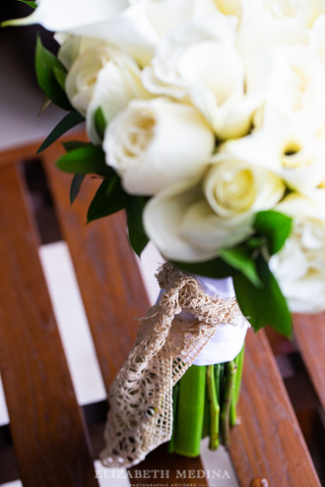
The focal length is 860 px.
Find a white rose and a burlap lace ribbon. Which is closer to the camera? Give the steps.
White rose: at (210, 211), depth: about 44.6 cm
Burlap lace ribbon: at (160, 367), depth: about 59.7 cm
Comparison: 44.6 < 59.7
Closer to the camera: white rose
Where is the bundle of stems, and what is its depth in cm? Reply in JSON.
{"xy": [206, 405], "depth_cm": 64.2}
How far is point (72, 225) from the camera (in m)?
0.79
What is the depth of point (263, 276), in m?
0.45
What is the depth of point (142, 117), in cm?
43.3
